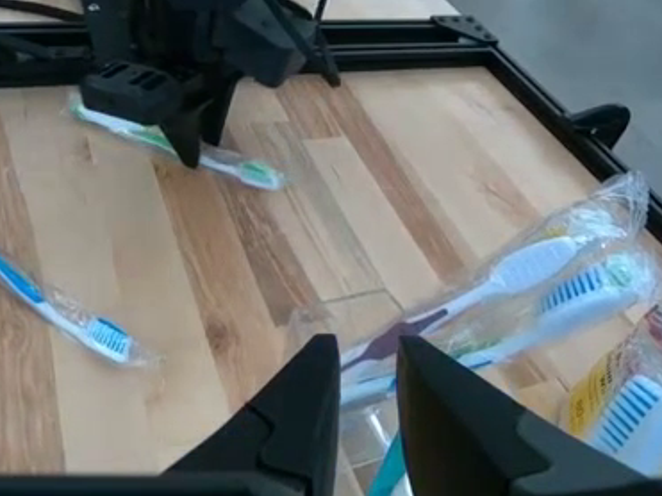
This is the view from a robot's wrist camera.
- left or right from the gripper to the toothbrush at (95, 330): Left.
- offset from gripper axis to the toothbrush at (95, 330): Left: 13.4cm, down: 9.8cm.
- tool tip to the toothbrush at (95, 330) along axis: 19.9cm.
